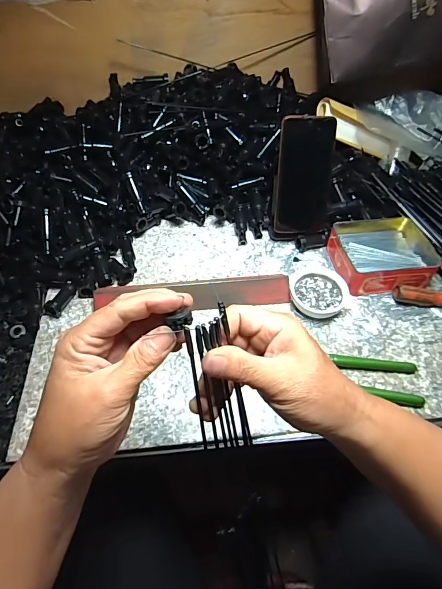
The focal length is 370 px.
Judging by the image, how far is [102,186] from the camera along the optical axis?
568 mm

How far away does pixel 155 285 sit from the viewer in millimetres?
530

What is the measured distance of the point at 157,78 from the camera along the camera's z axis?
63.5 cm

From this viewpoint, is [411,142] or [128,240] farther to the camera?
[411,142]

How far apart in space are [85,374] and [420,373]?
0.393 m

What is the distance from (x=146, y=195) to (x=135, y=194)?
21 millimetres

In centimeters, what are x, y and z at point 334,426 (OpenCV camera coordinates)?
(7.6, 8.6, 26.8)

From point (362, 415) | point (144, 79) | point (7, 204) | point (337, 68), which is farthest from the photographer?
point (144, 79)

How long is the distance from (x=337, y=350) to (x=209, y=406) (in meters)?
0.250

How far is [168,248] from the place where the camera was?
0.573 meters

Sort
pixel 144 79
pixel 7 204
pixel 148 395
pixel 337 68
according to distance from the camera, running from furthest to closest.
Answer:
pixel 144 79, pixel 337 68, pixel 7 204, pixel 148 395

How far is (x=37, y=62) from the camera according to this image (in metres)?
0.610

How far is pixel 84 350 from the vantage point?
9.29 inches

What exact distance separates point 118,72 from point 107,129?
127 millimetres

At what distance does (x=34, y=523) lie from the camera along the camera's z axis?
235mm

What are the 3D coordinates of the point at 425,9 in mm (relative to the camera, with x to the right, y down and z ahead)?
(312, -435, 524)

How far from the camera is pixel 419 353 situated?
1.571ft

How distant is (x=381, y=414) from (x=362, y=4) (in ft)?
1.930

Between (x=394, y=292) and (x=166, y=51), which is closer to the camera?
(x=394, y=292)

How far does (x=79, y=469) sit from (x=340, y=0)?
68.4 centimetres

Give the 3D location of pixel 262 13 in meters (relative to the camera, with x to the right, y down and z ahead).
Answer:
(0.074, -0.493, 0.590)

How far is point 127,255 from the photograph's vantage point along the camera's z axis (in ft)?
1.784
